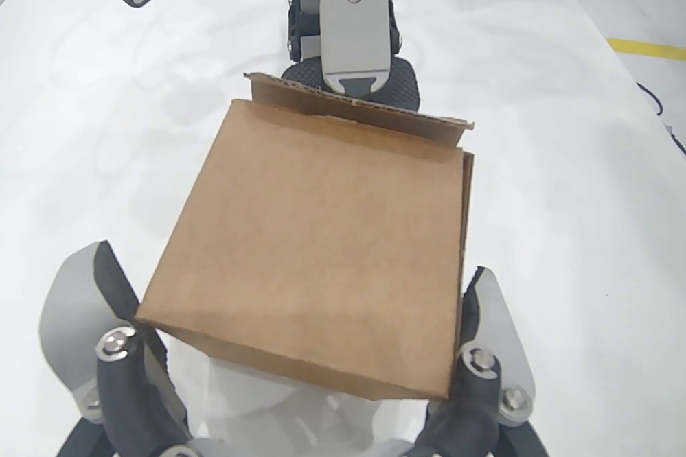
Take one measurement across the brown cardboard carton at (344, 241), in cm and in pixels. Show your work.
Actual span ≈ 8.5 cm
Edges: (187, 201), (461, 271)
Apparent span = √((461 − 187)² + (271 − 201)²) = 283 px
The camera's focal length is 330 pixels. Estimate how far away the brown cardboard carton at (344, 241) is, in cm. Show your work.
Depth = focal length × actual span ÷ apparent span = 330 × 8.5 ÷ 283 = 9.9 cm
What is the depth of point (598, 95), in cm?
25.7
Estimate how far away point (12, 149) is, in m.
0.21
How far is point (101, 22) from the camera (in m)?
0.27
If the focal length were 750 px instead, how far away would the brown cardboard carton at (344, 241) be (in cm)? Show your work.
Depth = focal length × actual span ÷ apparent span = 750 × 8.5 ÷ 283 = 22.5 cm
